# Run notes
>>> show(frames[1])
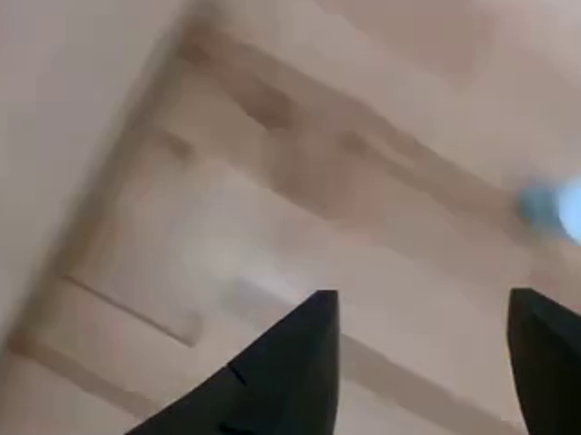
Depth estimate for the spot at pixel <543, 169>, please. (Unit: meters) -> 0.280
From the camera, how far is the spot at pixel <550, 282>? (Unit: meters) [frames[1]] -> 0.284
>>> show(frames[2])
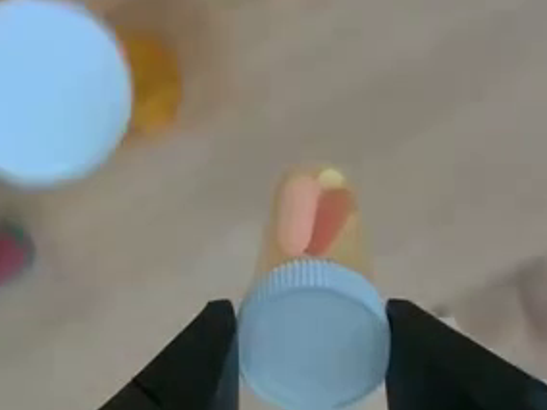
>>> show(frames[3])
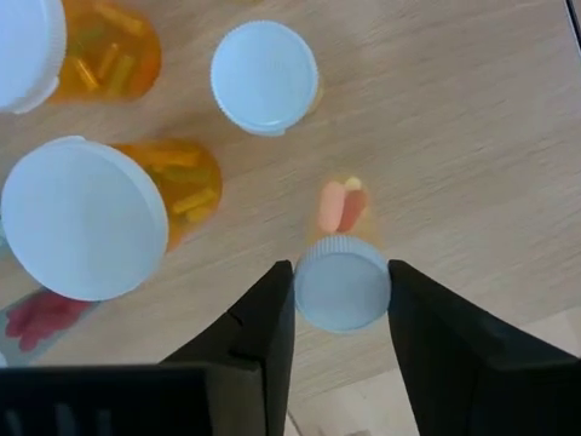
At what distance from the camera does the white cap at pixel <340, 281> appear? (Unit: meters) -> 0.097
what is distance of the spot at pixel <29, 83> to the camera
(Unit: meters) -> 0.102
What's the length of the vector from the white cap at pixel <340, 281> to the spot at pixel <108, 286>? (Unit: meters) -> 0.066
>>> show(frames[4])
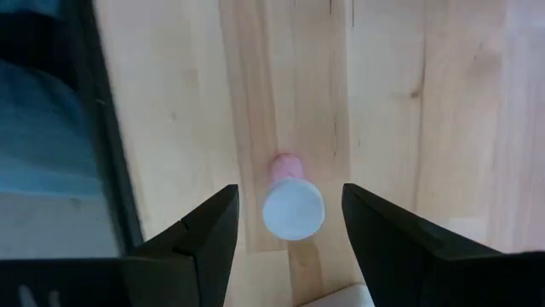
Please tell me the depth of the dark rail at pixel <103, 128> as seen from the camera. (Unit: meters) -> 0.174
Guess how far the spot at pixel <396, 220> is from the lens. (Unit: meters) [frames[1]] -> 0.289
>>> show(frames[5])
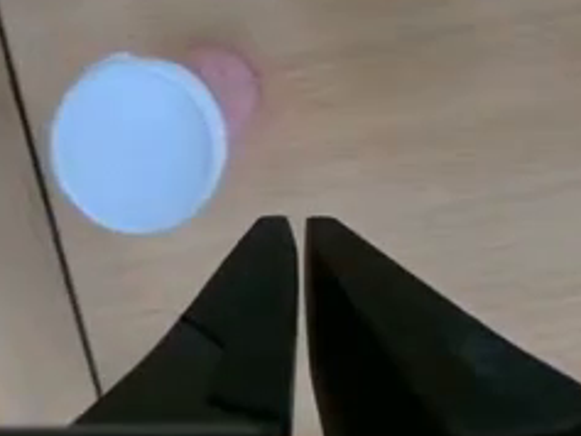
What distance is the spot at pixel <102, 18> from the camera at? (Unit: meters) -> 0.173
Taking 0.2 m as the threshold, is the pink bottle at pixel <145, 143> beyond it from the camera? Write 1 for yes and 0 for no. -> 0
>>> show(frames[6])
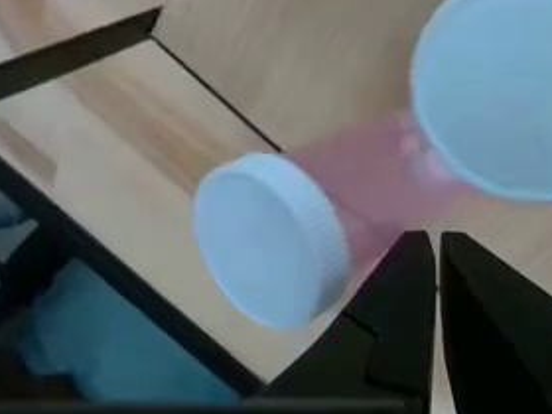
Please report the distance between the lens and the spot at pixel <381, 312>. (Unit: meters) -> 0.076
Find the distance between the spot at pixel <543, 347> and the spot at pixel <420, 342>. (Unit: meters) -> 0.013
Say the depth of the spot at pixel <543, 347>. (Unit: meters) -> 0.064
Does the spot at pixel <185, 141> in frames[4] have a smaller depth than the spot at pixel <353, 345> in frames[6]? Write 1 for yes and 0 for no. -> 0
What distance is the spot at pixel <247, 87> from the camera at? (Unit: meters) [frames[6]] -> 0.164
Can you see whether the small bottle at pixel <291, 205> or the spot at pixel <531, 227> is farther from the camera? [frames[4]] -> spot at pixel <531, 227>
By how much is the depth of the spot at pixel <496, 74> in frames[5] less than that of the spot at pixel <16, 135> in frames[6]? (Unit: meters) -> 0.134
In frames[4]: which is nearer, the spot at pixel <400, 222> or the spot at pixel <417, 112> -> spot at pixel <400, 222>
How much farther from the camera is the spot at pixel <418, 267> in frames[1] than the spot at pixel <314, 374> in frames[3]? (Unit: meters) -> 0.099
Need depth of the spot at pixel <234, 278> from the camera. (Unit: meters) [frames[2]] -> 0.225
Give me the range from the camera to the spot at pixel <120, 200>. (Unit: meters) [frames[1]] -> 0.300
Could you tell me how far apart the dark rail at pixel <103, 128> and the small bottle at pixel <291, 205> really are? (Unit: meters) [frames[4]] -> 0.133
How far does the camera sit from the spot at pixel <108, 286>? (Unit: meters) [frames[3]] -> 0.114
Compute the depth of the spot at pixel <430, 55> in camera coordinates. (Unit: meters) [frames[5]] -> 0.170
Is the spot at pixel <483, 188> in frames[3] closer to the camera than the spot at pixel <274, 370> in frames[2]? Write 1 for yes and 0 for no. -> 0
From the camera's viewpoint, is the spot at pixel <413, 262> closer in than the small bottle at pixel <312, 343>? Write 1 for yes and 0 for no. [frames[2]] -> 0
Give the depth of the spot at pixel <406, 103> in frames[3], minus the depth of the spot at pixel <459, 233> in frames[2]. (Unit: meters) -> -0.061
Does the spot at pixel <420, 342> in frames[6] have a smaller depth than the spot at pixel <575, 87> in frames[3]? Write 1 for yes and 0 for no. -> 1
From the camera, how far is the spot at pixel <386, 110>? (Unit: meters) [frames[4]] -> 0.169
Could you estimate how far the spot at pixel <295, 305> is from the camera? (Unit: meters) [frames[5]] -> 0.080
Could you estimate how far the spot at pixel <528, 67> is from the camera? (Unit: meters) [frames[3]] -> 0.141
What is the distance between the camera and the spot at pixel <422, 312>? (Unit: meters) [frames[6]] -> 0.075
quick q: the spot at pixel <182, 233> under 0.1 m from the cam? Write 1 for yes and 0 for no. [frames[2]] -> 0
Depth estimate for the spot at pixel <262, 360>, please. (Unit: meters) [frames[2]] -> 0.098
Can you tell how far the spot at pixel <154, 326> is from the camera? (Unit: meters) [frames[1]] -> 0.303
